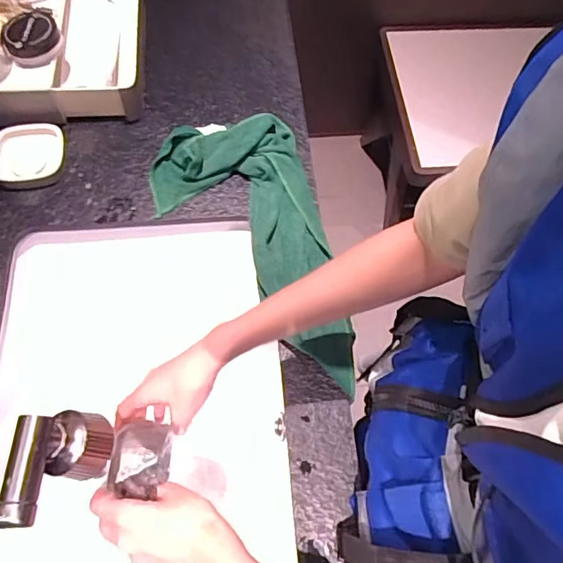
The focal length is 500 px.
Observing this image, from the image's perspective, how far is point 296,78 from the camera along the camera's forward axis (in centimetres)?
73.3

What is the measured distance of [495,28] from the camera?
1.350m

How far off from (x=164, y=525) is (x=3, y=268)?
358 millimetres

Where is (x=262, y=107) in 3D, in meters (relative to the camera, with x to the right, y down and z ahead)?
(-0.027, -0.253, 0.706)

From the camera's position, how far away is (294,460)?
52.5 centimetres

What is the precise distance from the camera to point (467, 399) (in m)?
0.409

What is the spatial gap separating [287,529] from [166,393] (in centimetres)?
35.8

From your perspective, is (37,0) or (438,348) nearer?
(438,348)

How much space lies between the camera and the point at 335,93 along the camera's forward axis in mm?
1749

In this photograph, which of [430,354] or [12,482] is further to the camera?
[430,354]

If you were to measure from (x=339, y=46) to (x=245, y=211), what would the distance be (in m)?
1.247

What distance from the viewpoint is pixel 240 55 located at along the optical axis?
29.37 inches

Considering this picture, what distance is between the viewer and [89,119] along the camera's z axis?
671 millimetres

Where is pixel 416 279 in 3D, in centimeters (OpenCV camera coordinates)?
(11.2, -0.2, 41.6)

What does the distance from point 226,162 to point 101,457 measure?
14.84 inches

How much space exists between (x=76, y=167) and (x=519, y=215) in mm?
564

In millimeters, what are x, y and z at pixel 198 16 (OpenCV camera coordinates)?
(-134, -428, 771)

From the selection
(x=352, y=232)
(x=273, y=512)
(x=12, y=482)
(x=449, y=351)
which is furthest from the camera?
(x=352, y=232)

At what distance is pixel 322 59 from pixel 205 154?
1192 mm

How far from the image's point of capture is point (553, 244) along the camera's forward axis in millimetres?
231

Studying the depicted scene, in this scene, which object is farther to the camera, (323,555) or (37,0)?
(37,0)

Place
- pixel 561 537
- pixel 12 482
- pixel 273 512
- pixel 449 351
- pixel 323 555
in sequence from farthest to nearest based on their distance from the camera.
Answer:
pixel 273 512
pixel 323 555
pixel 449 351
pixel 12 482
pixel 561 537

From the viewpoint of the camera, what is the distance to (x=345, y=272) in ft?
1.391
